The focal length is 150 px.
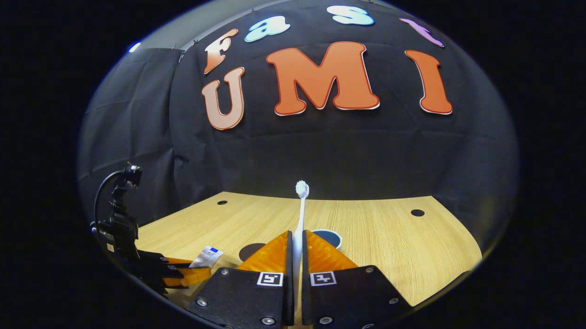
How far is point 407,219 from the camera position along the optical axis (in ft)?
1.085

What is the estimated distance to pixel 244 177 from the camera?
0.741 meters

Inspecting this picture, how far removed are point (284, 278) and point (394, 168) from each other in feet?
1.800

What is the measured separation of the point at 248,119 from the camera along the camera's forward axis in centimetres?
60.5

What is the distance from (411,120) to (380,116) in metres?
0.120

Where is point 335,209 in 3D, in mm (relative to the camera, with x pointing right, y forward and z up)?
(150, 495, -182)

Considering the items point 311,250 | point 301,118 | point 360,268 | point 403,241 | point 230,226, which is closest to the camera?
point 360,268

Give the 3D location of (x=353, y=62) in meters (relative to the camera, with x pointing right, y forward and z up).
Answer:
(0.203, 0.360, 0.393)

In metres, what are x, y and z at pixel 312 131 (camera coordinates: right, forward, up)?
(0.071, 0.532, 0.138)

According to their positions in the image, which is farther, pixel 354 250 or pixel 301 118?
pixel 301 118

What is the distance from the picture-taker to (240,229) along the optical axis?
418mm

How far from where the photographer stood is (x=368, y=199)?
532 millimetres

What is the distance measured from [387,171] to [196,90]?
1.080 meters

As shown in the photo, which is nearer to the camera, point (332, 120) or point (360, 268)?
point (360, 268)

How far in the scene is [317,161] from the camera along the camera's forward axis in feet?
1.866

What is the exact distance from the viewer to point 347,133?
486mm

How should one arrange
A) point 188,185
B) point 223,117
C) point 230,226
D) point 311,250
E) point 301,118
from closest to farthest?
point 311,250, point 230,226, point 301,118, point 223,117, point 188,185

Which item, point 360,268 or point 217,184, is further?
point 217,184

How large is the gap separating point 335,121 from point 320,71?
0.705 ft

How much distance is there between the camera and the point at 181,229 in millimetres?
386

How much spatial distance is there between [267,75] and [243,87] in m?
0.132

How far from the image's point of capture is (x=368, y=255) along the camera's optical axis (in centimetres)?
24.2

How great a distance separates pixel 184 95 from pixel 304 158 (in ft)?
2.756
